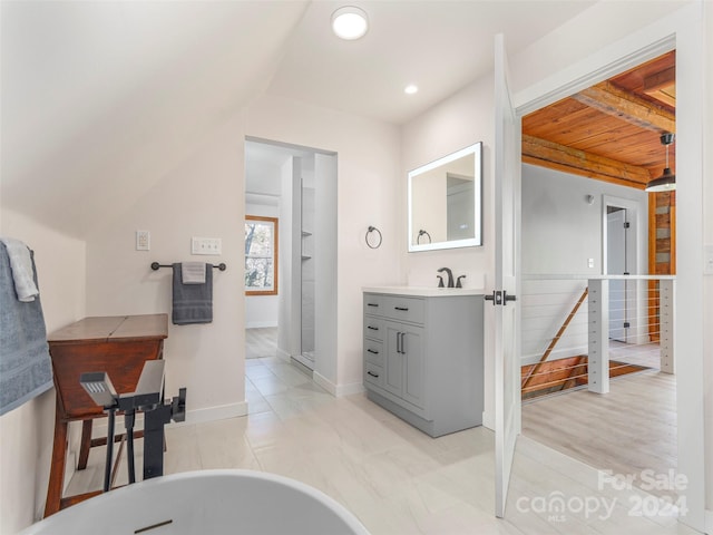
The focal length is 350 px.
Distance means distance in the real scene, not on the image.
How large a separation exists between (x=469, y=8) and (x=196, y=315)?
2.53 metres

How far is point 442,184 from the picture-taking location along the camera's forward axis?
2.98 metres

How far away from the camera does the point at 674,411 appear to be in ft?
9.15

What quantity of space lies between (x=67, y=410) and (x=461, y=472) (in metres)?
1.88

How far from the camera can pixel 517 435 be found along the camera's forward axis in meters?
2.32

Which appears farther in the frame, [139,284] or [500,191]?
[139,284]

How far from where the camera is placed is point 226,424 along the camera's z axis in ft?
8.15

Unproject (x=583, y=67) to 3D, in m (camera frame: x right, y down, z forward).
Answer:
(1.29, -1.14, 1.99)

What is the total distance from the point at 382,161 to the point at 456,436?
2451mm

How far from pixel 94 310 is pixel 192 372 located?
29.2 inches

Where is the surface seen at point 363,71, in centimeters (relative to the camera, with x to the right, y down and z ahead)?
(5, -144, 256)

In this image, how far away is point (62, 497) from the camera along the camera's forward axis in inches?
58.4

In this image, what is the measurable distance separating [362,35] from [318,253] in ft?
6.71

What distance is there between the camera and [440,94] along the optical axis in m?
2.86

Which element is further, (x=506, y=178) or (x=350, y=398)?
(x=350, y=398)

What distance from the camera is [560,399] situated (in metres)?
3.14

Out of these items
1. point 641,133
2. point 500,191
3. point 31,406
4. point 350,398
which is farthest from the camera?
point 641,133

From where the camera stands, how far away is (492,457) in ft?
6.79

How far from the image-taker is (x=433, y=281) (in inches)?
120

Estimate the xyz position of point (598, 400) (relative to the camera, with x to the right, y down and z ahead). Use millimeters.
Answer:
(2147, 1179, 3094)

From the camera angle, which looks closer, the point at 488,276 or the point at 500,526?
the point at 500,526

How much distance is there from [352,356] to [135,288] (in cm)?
182

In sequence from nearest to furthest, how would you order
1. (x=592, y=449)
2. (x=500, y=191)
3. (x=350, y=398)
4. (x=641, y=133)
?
(x=500, y=191) → (x=592, y=449) → (x=350, y=398) → (x=641, y=133)
